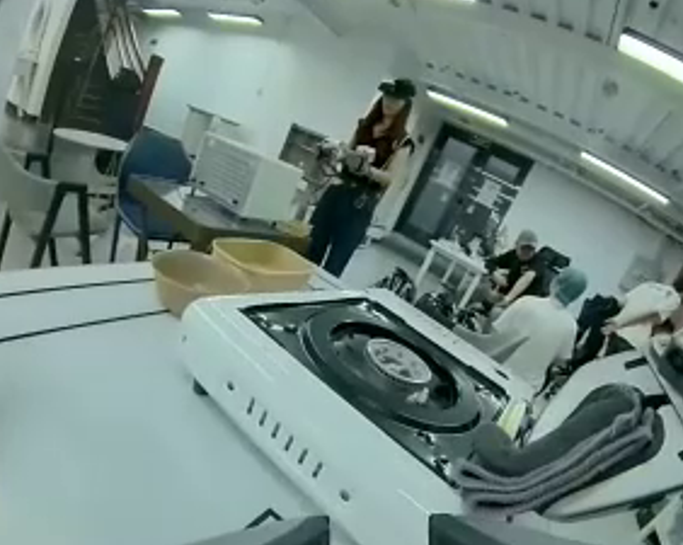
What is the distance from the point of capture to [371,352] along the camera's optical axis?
1.122 feet

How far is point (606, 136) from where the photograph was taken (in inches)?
165.70

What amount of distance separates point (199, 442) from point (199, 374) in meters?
0.058

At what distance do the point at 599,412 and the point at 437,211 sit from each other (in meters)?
5.730

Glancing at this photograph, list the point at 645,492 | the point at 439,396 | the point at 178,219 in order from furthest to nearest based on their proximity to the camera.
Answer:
the point at 178,219 → the point at 439,396 → the point at 645,492

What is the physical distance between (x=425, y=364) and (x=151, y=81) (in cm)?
667.4

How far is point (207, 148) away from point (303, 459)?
5.576ft

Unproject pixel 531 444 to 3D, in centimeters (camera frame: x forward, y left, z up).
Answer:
(17.8, -11.0, -9.7)

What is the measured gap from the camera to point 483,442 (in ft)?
0.629

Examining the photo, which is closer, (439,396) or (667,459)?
(667,459)

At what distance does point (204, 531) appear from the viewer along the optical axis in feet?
0.633

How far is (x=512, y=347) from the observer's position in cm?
121.3

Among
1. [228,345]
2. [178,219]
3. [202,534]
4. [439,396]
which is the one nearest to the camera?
[202,534]

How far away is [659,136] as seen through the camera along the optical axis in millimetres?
3289

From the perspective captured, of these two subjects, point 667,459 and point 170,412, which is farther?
point 170,412

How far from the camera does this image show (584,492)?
154 mm

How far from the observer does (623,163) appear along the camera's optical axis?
420.2cm

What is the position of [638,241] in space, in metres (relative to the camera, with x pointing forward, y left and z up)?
(4.591, -4.437, 0.651)

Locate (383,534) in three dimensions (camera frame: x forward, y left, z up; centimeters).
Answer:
(18.9, -2.4, -16.1)

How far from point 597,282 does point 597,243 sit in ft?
1.968

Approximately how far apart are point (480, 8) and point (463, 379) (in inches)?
152.75

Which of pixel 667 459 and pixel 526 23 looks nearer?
pixel 667 459

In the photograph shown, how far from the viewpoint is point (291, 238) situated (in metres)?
1.658
